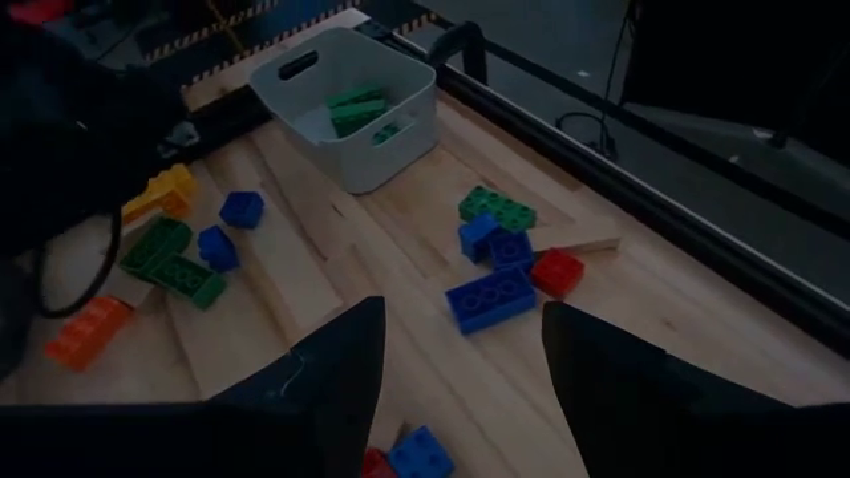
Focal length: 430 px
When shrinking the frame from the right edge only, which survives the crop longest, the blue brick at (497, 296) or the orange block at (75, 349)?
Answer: the orange block
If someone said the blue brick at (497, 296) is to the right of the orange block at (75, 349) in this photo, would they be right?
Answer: yes
